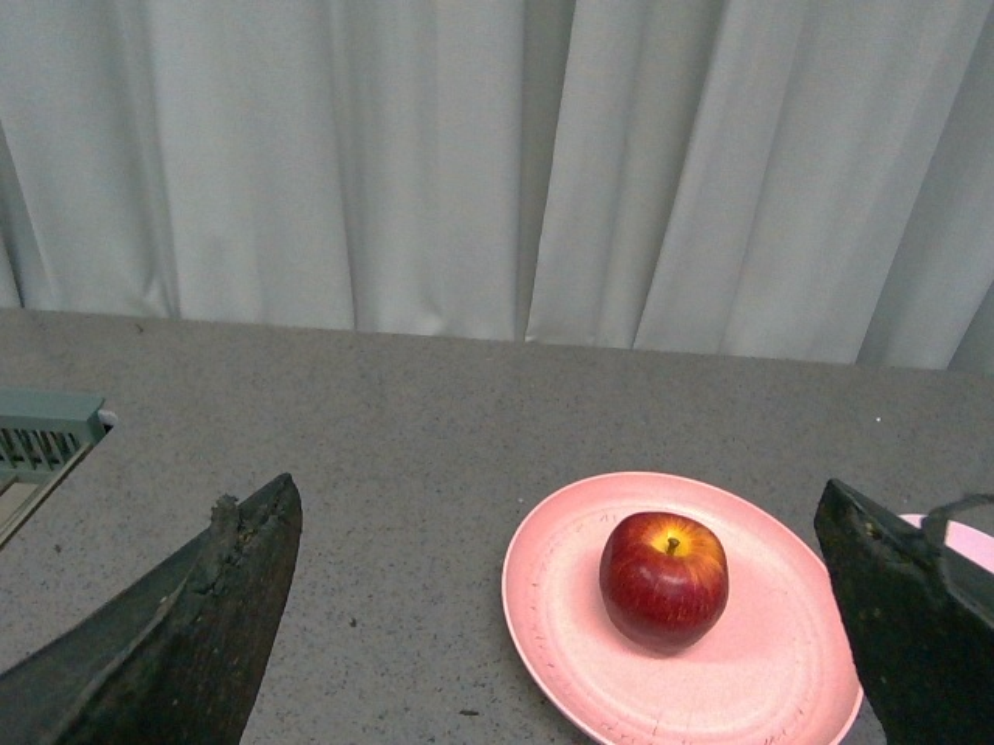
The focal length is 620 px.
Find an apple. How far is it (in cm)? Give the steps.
Position in the image: (663, 565)
Edges: (663, 512), (663, 652)
Span in pixels = 652 − 512 = 140 px
Actual span ≈ 8.3 cm
Distance from the camera = focal length × actual span ÷ span in pixels = 620 × 8.3 ÷ 140 = 36.8 cm
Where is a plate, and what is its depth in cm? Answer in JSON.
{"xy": [771, 679], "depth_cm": 37.7}
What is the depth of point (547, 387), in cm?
65.4
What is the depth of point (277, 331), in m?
0.721
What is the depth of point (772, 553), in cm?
45.5
